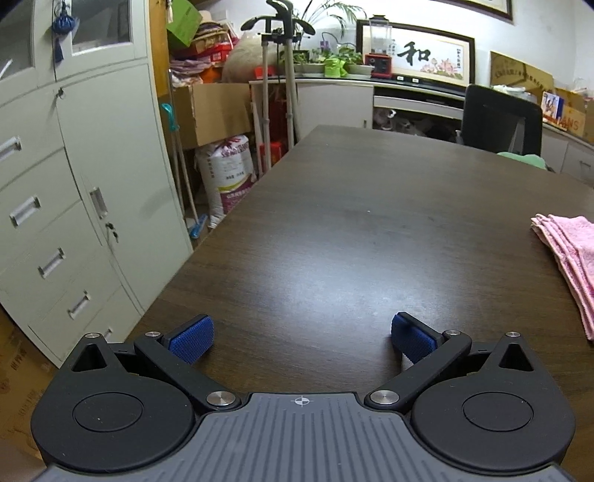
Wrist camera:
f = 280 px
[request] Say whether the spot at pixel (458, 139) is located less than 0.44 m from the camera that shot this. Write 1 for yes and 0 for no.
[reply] 0
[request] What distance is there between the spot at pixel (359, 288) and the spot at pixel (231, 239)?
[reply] about 11.3 cm
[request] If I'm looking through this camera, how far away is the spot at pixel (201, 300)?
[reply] about 17.2 cm
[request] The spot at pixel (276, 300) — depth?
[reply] about 17.2 cm
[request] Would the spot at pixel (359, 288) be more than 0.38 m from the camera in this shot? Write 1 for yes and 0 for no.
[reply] 0
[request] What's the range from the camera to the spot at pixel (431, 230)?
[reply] about 23.0 cm
